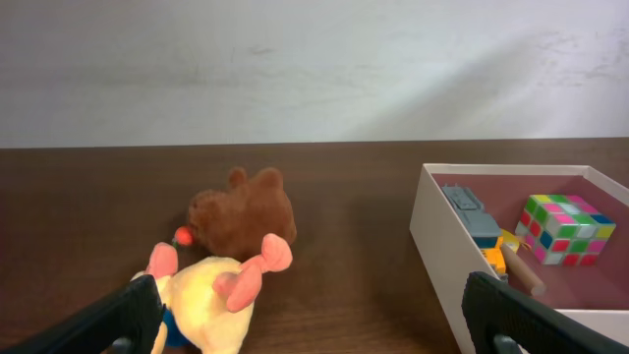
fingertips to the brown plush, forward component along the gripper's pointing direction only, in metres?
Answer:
0.203 m
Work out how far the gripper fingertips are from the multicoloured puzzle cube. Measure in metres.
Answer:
0.342 m
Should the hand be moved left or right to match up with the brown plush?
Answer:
Left
